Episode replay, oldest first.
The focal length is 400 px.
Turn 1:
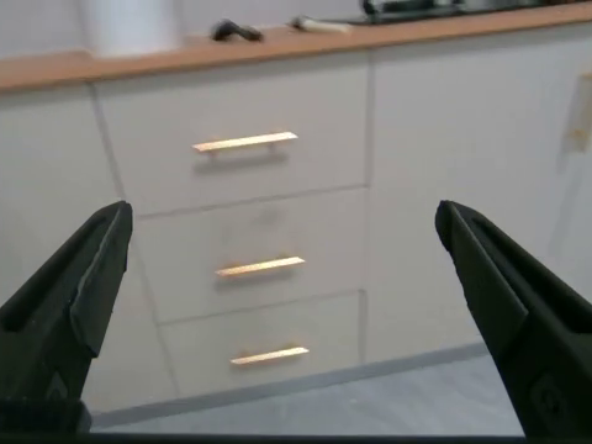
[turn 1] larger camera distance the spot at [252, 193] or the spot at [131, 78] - The spot at [252, 193]
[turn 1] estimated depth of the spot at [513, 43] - 60.9 centimetres
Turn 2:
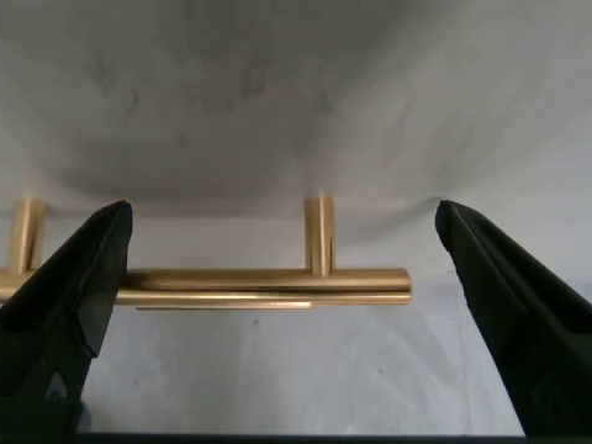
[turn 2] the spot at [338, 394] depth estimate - 48.8 centimetres
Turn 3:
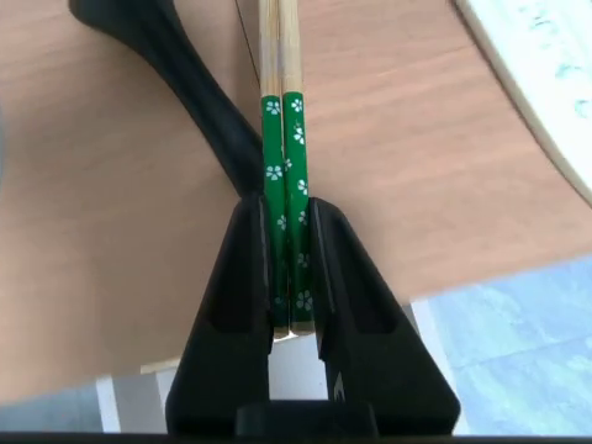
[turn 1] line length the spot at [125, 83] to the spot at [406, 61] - 38.5 centimetres
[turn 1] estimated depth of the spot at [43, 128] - 49.6 centimetres
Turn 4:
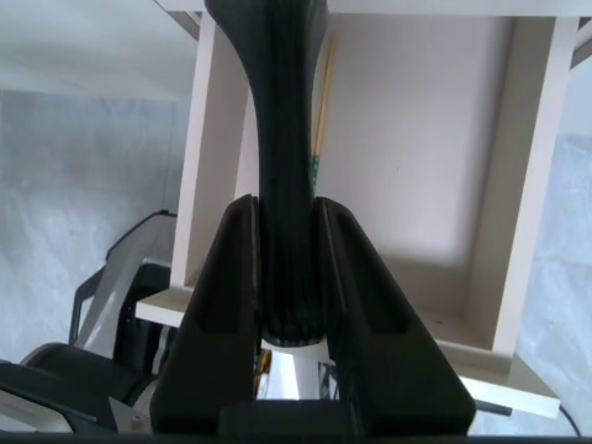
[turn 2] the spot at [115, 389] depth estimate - 45.5 centimetres
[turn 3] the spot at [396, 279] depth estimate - 15.7 centimetres
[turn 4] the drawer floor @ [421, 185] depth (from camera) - 51.5 centimetres
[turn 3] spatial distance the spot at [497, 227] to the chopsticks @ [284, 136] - 8.9 centimetres
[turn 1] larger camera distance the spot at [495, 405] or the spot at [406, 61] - The spot at [495, 405]
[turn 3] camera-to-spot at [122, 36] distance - 16.1 centimetres
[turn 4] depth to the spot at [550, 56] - 36.1 centimetres
